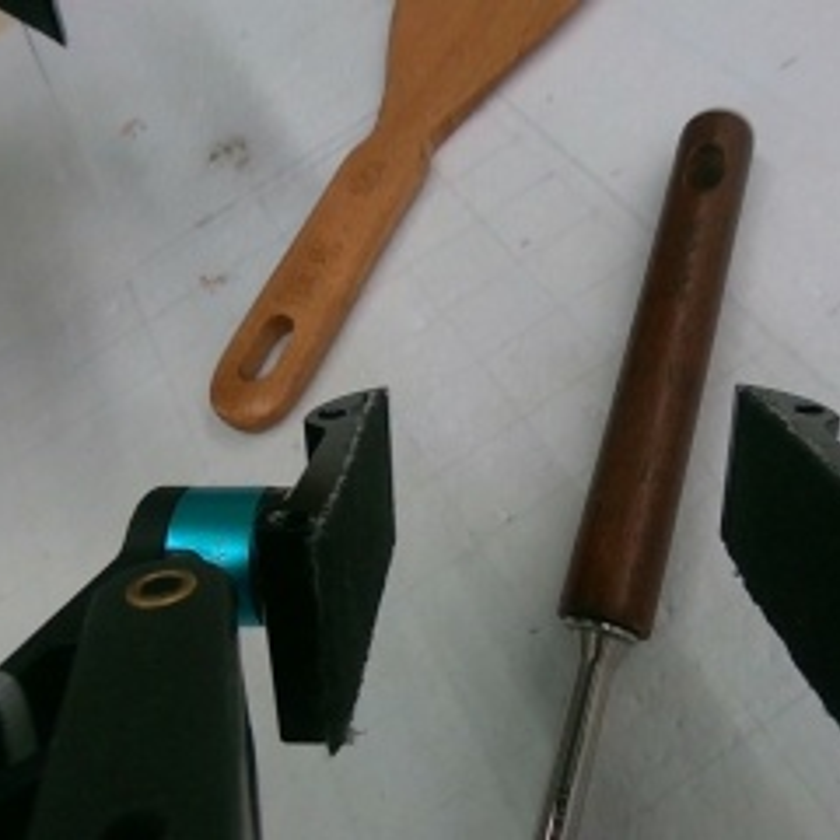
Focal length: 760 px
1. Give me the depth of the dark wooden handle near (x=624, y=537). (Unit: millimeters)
140 millimeters.
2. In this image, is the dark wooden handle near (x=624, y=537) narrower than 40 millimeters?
Yes.
